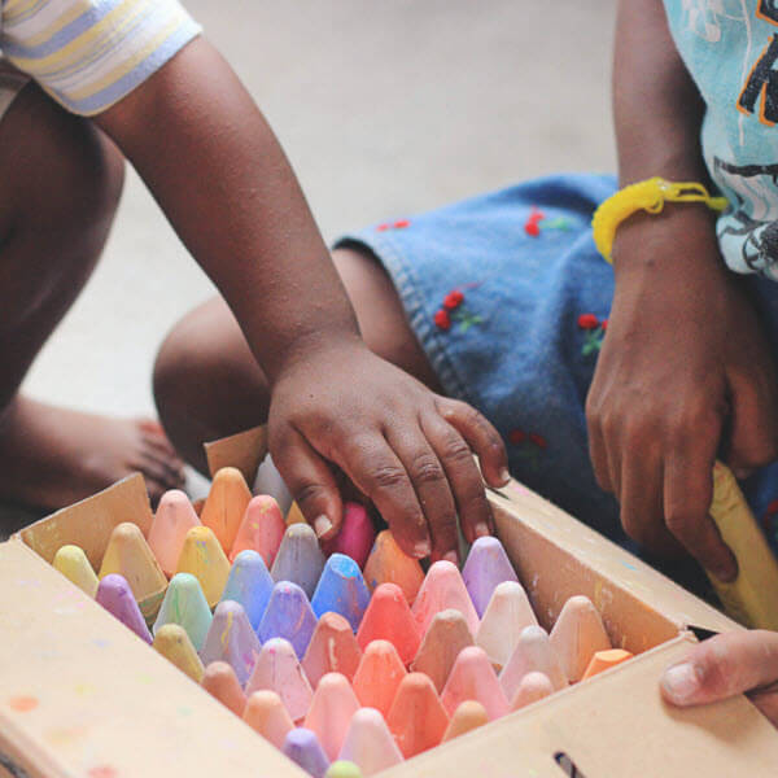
Let me know the depth of the yellow wristband. I need it in inches. Say it as you would aloud.
twenty-nine inches
Which one is more in the foreground, the purple chalk stick at (x=486, y=571) or the point at (x=591, y=503)?
the purple chalk stick at (x=486, y=571)
Tell me how far into the scene the blue chalk stick at (x=341, y=590) sits, measured from the camera. I need it in inches. Say it as you would aloud.
twenty-six inches
What's the z-distance of the peach chalk stick at (x=135, y=567) from the camera, in inches? Say it as you would aloud.
twenty-six inches
What's the depth to the point at (x=275, y=529), in inches? Say it as you would aloud.
twenty-seven inches
Distance of the point at (x=497, y=648) from the lens, in inches? Say it as you would aloud.
twenty-five inches
How much distance lies between the yellow wristband at (x=646, y=202) and the purple chalk stick at (x=486, y=571), point to point, in inches? Say it as you would aloud.
seven inches
Distance of the point at (x=147, y=568) from camera < 40 inches? Return a boolean.
true
